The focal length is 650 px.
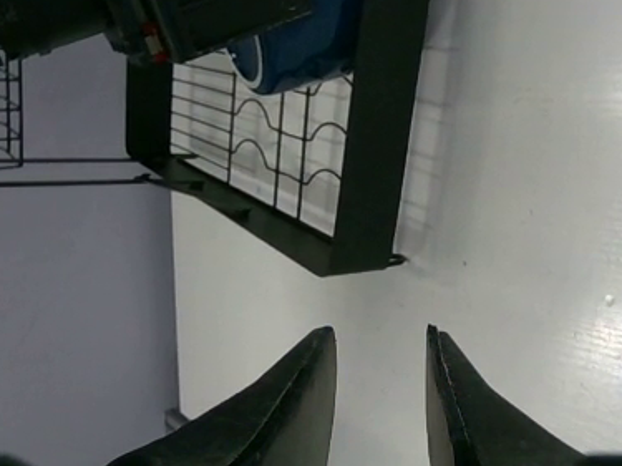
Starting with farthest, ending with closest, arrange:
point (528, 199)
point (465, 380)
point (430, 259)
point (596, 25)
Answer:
point (430, 259)
point (528, 199)
point (596, 25)
point (465, 380)

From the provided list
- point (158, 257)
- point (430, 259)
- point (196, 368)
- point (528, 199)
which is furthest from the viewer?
point (158, 257)

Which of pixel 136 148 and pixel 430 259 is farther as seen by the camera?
pixel 136 148

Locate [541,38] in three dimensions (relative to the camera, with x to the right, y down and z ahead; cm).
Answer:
(13.0, -11.0, 35.9)

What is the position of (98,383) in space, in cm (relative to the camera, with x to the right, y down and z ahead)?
(-26.6, 19.2, 85.6)

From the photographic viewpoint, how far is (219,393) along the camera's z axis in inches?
30.08

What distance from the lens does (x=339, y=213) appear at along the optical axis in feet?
1.344

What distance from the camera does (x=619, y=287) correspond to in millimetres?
326

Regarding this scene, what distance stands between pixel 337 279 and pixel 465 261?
150mm

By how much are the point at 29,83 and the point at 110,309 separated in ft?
0.914

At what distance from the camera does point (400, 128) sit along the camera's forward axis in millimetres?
418

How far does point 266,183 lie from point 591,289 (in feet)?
1.065

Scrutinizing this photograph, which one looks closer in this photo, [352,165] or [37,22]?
[37,22]

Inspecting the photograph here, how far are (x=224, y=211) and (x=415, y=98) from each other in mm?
205

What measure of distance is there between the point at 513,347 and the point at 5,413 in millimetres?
649

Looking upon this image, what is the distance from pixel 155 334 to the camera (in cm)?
88.6

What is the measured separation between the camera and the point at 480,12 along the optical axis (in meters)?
0.395

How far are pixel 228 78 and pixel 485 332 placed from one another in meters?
0.360

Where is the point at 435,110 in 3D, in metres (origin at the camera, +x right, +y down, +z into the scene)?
(0.084, -0.082, 0.434)

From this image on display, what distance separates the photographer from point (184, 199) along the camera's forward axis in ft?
2.608

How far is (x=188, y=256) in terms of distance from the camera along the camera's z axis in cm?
80.2

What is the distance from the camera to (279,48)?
382 mm

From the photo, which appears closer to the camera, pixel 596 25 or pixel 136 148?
pixel 596 25
